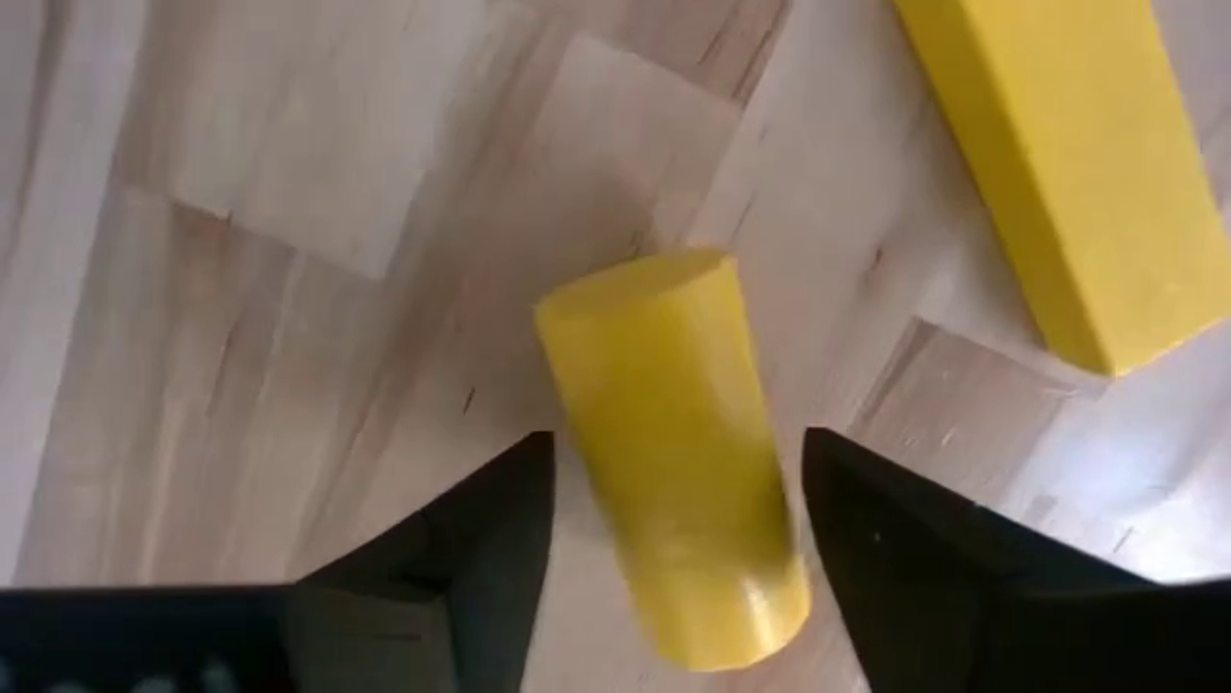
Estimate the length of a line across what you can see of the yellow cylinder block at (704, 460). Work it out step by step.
Real size ≈ 2.8 cm
Edges: (591, 486), (775, 444)
Size in pixels = sqrt((775 - 591)^2 + (486 - 444)^2) = 189 px
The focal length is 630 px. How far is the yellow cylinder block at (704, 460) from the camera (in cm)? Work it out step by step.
Distance = focal length * real size / size in pixels = 630 * 2.8 / 189 = 9.3 cm
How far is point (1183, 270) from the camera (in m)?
0.102
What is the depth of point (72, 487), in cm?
11.1
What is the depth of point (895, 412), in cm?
12.2
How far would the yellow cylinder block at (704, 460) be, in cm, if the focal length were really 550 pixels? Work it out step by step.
Distance = focal length * real size / size in pixels = 550 * 2.8 / 189 = 8.1 cm
